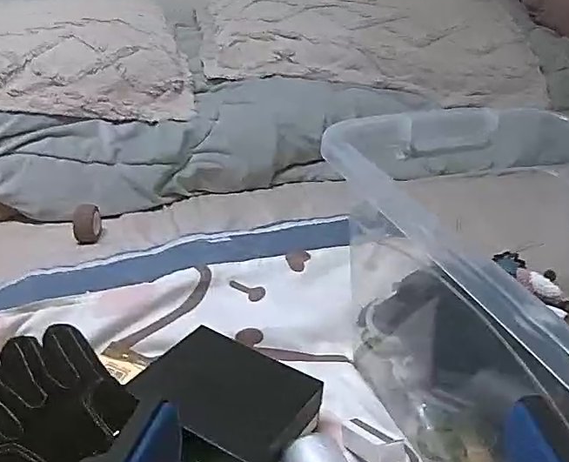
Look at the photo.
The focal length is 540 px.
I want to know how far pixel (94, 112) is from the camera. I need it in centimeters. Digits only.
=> 66.6
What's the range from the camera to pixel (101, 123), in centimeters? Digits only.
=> 66.9
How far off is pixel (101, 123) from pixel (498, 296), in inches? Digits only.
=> 23.3
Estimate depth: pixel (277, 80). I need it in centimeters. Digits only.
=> 78.6
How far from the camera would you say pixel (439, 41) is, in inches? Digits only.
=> 35.4
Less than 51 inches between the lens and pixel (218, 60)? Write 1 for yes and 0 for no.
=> 1
